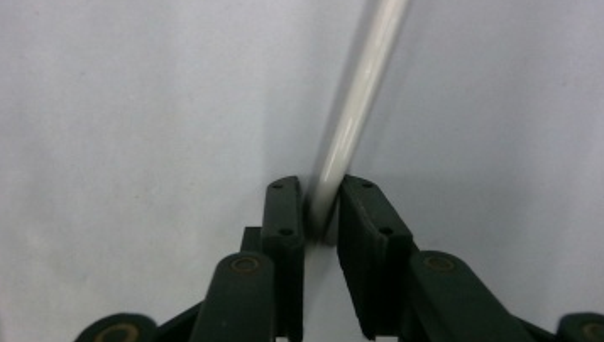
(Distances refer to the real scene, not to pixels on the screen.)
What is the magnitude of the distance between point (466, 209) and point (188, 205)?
0.269 ft

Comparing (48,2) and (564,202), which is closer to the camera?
(48,2)

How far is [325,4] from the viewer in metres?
0.094

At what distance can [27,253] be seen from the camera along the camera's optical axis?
0.108 metres

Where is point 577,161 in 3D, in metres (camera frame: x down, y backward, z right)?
(-0.003, -0.108, 0.079)

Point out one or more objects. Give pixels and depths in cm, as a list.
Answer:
- chopstick (357, 104): 10.1 cm

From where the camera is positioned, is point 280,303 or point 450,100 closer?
point 280,303

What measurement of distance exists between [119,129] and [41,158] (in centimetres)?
2.4

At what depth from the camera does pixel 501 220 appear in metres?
0.112

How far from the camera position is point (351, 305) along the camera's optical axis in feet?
0.386

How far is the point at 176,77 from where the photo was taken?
9.7 centimetres

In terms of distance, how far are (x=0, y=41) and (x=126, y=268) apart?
0.070 m

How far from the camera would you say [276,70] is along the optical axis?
3.85 inches

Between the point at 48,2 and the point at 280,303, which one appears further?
the point at 48,2

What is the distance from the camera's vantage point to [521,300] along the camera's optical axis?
0.119 metres

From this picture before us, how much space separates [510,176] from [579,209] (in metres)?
0.025

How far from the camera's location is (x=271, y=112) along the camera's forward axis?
101mm

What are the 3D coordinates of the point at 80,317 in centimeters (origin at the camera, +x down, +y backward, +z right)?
(4.7, -11.4, -7.2)
